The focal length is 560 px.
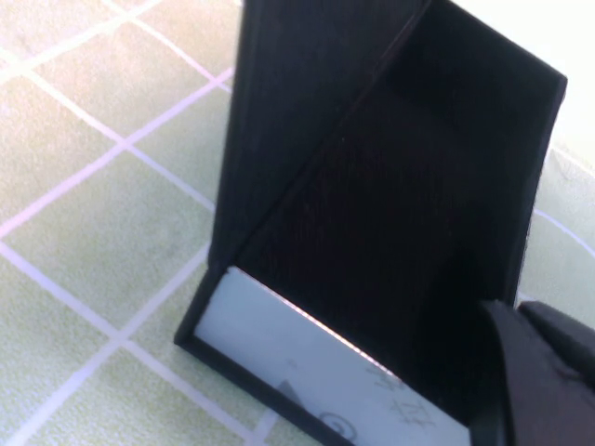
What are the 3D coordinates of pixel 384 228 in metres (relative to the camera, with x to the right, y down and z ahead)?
(0.025, -0.001, 0.156)

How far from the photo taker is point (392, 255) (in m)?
0.151

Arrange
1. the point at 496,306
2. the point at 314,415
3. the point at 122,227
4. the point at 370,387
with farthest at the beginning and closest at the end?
the point at 122,227
the point at 314,415
the point at 370,387
the point at 496,306

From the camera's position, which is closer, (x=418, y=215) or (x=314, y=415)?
(x=314, y=415)

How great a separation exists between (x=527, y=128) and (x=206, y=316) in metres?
0.126

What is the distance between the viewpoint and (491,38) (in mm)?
211

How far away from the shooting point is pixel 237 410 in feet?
0.455

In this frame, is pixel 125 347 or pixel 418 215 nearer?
pixel 125 347

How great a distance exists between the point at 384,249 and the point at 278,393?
1.85 inches

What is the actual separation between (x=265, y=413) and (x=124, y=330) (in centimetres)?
4.1

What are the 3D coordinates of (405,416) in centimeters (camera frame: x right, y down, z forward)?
(2.3, 3.8, 11.4)

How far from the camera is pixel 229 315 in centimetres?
12.5

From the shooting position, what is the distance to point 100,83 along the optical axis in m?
0.187

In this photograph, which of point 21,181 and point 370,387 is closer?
point 370,387

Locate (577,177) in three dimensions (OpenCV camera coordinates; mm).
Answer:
(138, -26, 276)

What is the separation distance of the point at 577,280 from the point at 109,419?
0.613 ft

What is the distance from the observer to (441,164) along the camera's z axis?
17.4cm

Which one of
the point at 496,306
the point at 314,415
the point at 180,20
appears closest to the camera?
the point at 496,306

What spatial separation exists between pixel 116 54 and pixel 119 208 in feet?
0.220

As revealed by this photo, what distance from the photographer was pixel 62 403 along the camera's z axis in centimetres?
12.6

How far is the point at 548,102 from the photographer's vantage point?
19.9 cm

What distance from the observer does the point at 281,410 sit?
5.48 inches

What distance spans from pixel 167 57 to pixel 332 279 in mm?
113
